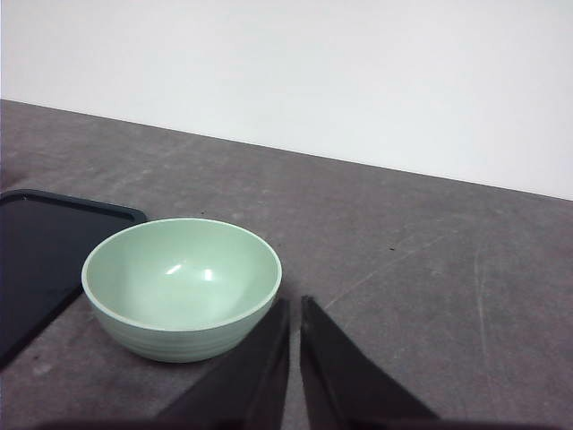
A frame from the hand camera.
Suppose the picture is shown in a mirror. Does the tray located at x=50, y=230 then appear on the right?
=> yes
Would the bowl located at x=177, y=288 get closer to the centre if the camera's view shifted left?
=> yes
